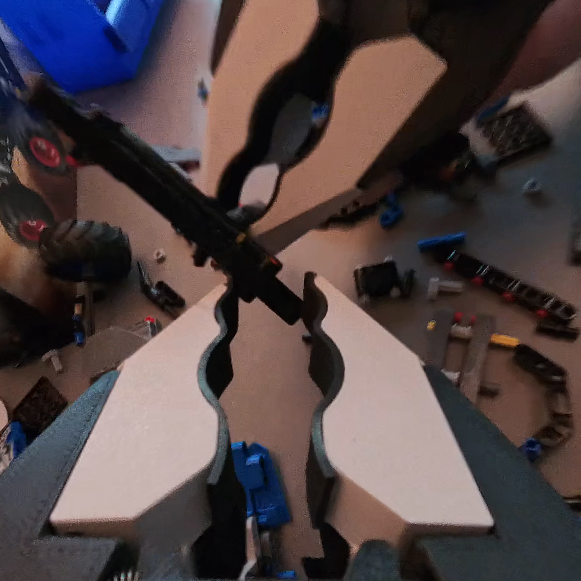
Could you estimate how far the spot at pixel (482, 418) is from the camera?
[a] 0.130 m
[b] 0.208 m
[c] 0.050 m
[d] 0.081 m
[d]
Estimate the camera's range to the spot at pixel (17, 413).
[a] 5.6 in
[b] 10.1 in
[b]
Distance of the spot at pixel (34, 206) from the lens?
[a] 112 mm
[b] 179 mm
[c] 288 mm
[c]
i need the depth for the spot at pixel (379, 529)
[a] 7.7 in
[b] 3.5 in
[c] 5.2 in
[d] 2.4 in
[d]
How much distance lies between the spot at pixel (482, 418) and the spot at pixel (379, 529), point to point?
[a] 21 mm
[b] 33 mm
[b]
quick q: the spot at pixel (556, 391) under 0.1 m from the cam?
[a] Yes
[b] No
[b]
